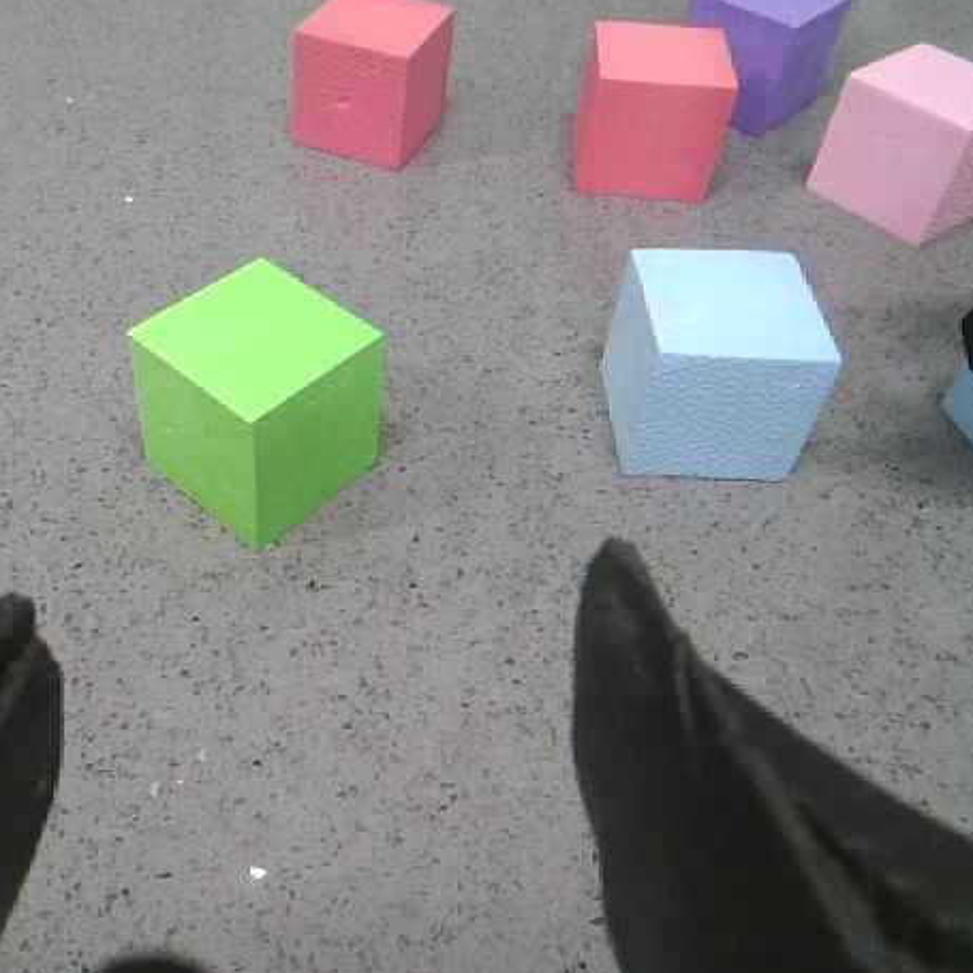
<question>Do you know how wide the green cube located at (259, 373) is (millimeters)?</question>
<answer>Roughly 89 mm.</answer>
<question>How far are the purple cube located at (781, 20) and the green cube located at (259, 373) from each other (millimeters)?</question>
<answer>Roughly 359 mm.</answer>
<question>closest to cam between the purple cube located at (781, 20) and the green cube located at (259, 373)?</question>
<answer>The green cube.</answer>
